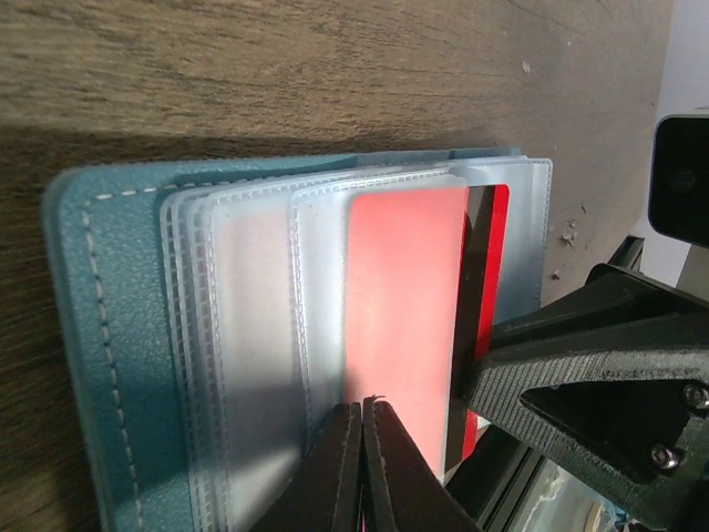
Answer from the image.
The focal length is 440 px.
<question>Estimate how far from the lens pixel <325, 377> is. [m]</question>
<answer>0.085 metres</answer>
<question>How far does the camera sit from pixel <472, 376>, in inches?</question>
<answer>4.8 inches</answer>
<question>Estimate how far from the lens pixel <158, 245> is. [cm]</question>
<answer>5.8 centimetres</answer>
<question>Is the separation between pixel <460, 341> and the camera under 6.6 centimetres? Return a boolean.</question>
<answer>false</answer>
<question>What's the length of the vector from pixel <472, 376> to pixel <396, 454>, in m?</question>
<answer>0.062 metres</answer>
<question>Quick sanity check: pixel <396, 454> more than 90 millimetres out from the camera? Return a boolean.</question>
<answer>false</answer>
